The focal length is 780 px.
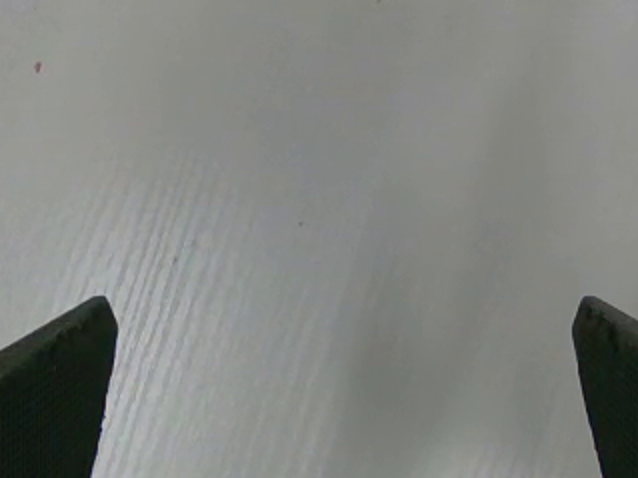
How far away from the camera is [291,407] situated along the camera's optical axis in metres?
0.250

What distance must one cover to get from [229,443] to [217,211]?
0.243 ft

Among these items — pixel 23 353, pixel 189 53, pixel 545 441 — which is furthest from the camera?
pixel 189 53

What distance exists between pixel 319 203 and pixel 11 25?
0.124 metres

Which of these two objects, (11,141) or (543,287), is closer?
(543,287)

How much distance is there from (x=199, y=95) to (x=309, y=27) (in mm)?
43

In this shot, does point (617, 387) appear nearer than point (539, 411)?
Yes

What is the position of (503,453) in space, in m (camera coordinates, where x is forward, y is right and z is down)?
(0.243, 0.057, 0.066)

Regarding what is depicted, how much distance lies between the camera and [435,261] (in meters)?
0.250

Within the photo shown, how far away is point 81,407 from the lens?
13.2 centimetres

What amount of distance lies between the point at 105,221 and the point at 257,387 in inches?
2.91

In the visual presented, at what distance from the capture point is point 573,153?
0.816ft

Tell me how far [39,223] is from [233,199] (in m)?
0.065

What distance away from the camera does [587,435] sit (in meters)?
0.241

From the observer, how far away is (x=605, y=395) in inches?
5.09

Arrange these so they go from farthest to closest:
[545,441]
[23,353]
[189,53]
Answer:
[189,53]
[545,441]
[23,353]

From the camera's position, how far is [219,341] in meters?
0.254

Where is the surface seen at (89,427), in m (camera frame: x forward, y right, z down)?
(0.136, -0.039, 0.032)

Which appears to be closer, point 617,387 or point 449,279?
point 617,387

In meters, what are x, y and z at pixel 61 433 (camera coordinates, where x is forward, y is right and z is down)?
(0.123, -0.040, 0.030)

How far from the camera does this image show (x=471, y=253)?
0.817ft

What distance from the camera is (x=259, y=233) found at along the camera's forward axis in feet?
0.839

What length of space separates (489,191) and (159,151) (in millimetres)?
109
